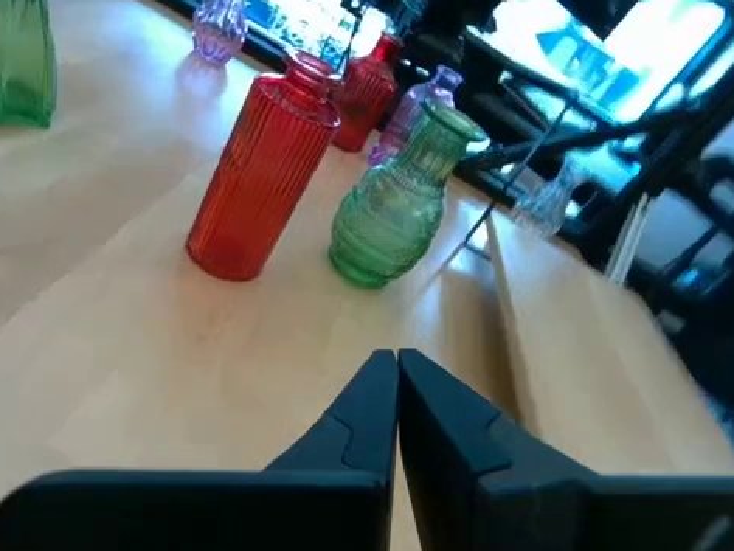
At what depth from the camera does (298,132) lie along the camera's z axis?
261 mm

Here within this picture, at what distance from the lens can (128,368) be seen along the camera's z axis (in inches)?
8.87

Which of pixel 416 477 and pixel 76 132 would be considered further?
pixel 76 132

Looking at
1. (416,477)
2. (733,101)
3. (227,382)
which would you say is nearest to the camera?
(416,477)

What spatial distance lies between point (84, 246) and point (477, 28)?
1.710 ft

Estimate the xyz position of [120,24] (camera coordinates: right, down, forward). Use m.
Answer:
(-0.262, -0.266, 0.519)

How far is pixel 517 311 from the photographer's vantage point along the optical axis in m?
0.374

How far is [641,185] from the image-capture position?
0.692 m

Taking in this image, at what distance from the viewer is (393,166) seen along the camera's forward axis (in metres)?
0.353

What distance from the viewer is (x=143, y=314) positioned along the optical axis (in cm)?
25.3

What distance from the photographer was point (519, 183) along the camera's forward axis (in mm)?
728

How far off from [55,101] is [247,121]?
0.168 metres

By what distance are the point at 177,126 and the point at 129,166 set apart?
0.308 ft

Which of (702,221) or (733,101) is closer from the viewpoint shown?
(733,101)

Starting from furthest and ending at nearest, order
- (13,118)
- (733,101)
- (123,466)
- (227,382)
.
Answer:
(733,101) → (13,118) → (227,382) → (123,466)

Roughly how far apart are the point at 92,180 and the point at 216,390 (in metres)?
0.168

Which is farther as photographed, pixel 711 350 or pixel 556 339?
pixel 711 350

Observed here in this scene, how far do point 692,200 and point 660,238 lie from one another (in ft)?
0.230

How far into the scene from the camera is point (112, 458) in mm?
192

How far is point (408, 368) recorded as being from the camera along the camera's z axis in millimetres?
93

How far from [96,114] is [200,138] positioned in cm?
8.2

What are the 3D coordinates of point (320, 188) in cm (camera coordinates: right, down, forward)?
(-4.4, -8.1, 47.0)

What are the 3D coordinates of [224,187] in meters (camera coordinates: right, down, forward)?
(-0.080, -0.050, 0.279)
